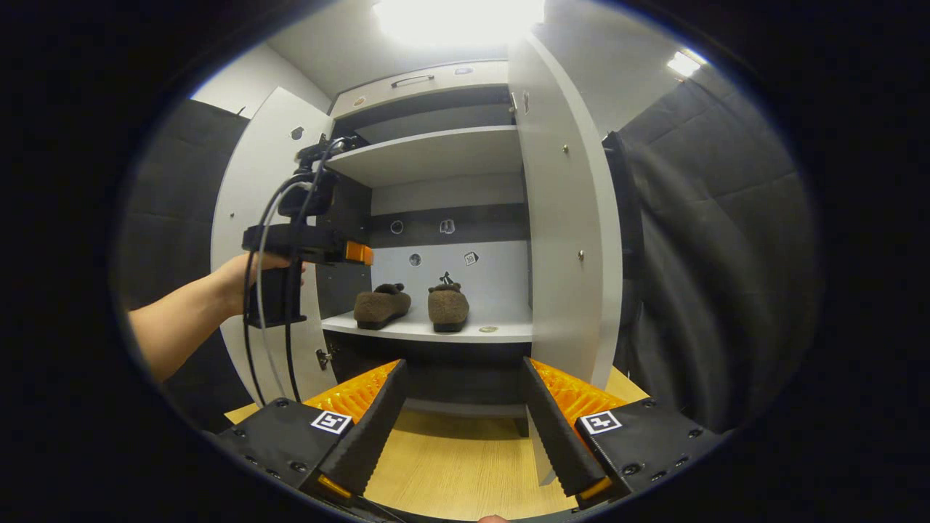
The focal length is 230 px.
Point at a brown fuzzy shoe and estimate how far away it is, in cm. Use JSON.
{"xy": [447, 298], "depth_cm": 41.1}
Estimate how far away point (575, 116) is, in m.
0.116
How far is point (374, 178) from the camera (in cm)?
62.1
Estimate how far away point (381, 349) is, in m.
0.683
